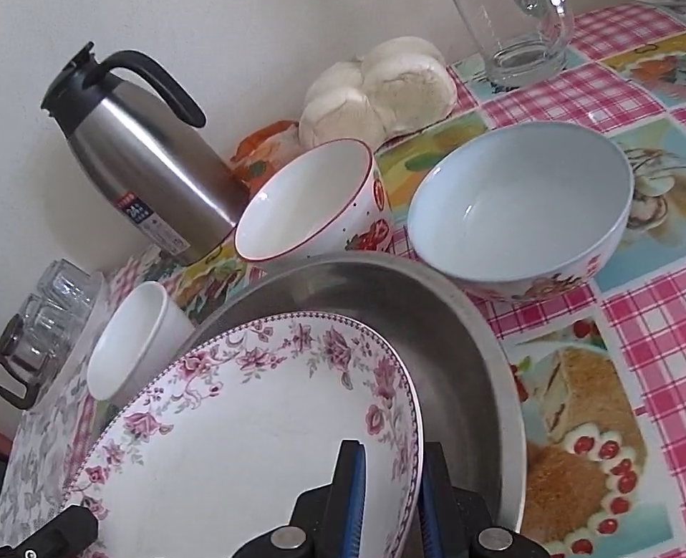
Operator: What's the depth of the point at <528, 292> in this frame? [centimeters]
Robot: 17.4
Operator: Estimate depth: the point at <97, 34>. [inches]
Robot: 18.0
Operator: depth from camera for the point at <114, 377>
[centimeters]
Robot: 36.0
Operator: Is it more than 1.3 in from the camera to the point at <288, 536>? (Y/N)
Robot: Y
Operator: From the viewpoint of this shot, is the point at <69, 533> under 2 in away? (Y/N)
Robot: N
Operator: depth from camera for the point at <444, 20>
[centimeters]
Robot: 46.9
